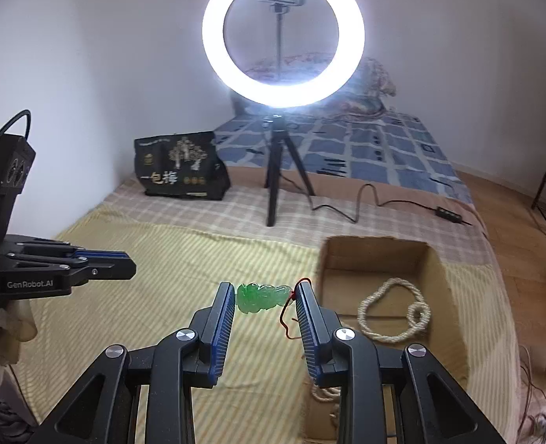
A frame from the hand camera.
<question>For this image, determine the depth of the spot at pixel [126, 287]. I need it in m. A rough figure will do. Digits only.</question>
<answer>0.34</answer>
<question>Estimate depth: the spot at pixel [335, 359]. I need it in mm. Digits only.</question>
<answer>67</answer>
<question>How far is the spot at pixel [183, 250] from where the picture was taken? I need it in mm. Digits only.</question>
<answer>403</answer>
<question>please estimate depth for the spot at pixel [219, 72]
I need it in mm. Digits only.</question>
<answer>354</answer>
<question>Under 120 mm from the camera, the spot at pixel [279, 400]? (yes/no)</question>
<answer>No.</answer>
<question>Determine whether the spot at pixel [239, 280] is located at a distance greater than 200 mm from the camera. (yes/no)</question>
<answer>Yes.</answer>
